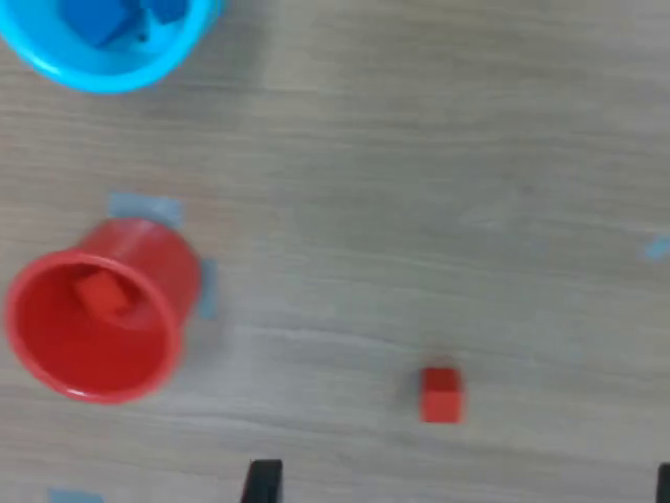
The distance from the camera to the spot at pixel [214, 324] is 42.3 cm.
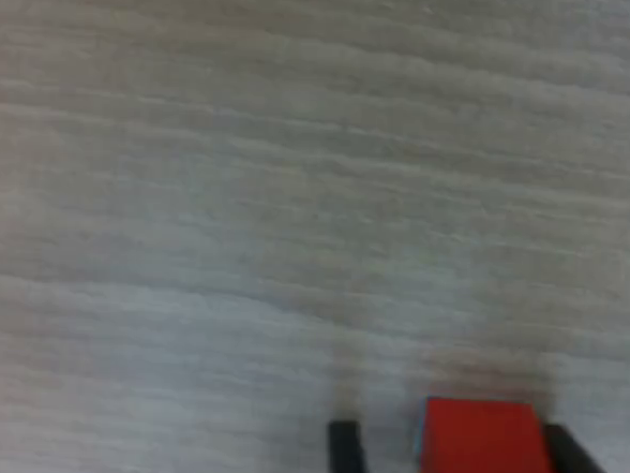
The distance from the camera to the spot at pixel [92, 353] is 16.0 cm.
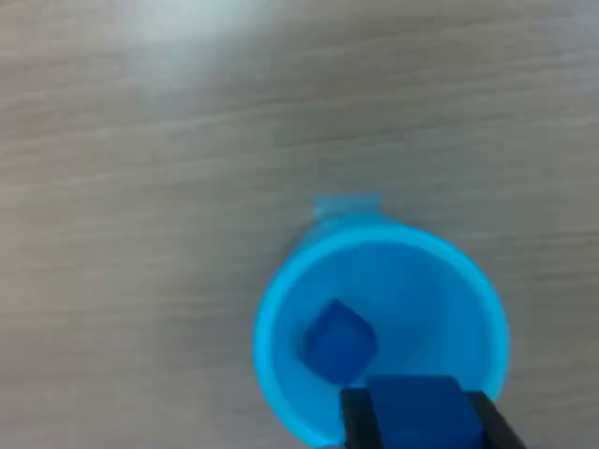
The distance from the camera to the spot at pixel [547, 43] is 27.3 cm.
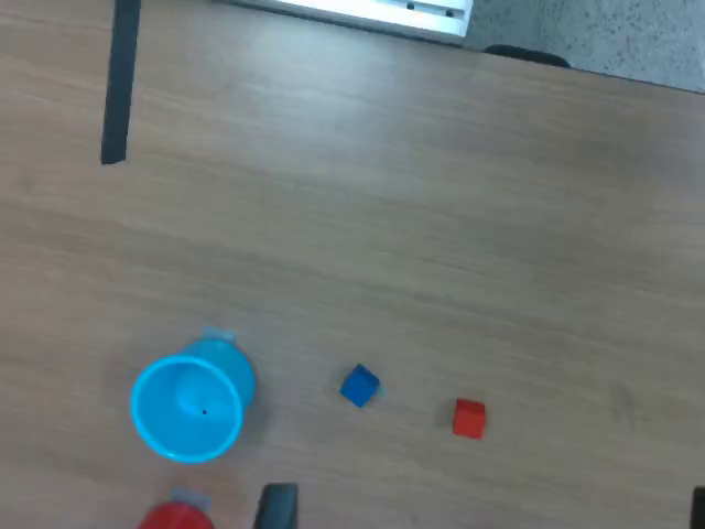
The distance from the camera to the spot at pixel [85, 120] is 61.6 cm.
